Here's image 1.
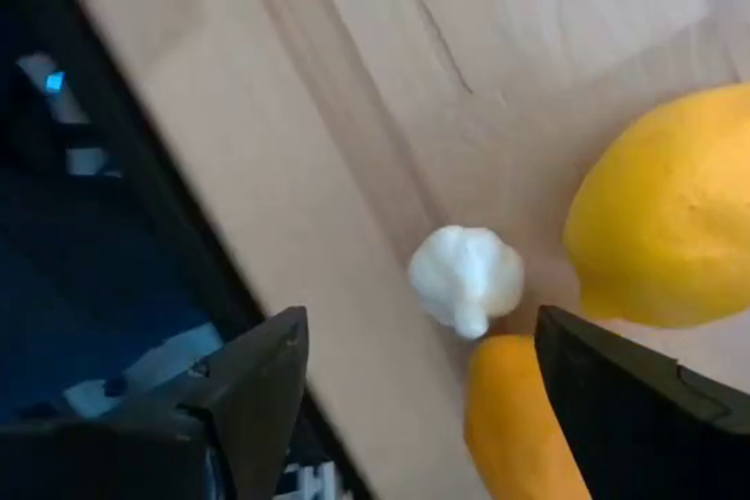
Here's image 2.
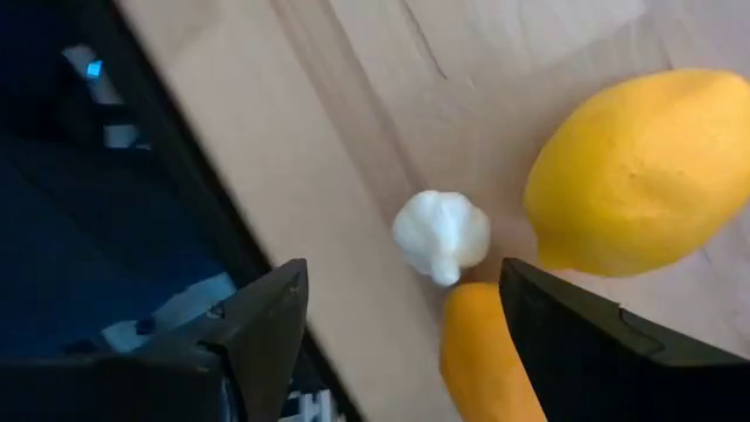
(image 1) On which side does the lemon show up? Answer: Right
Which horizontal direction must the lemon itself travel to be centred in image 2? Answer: Left
